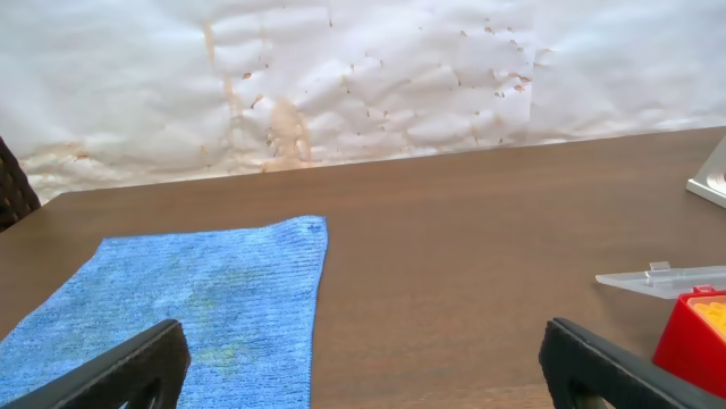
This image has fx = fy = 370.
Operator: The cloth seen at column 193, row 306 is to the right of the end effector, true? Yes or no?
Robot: no
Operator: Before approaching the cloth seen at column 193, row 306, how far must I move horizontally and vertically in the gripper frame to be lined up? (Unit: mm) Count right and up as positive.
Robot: [-168, -169]
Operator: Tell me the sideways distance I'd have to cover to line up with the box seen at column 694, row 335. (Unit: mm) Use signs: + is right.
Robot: 195
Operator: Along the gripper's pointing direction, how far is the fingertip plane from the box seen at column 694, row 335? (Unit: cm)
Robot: 10.1
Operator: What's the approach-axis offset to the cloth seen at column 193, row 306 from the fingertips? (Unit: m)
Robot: 0.190
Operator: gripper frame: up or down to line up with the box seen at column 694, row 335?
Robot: down
